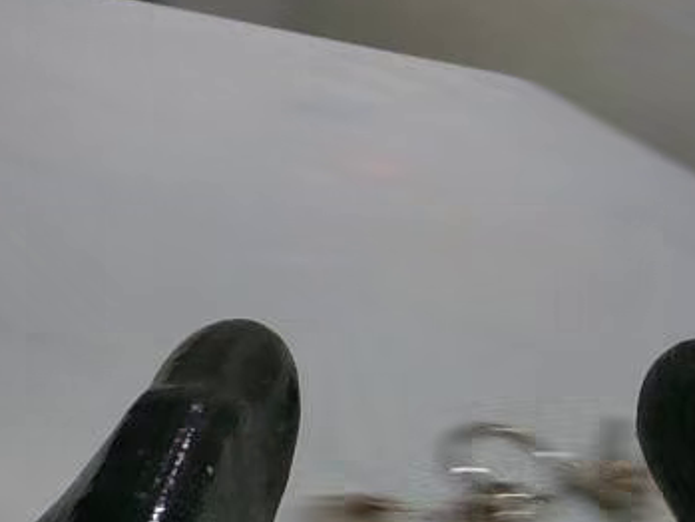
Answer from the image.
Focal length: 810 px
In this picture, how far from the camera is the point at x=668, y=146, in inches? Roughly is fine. 40 in
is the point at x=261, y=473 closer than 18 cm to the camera yes
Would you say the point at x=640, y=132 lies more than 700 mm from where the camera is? yes
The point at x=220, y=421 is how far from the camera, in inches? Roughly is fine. 3 in
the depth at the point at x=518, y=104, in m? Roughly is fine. 0.89 m
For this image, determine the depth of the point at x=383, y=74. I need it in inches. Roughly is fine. 34 in
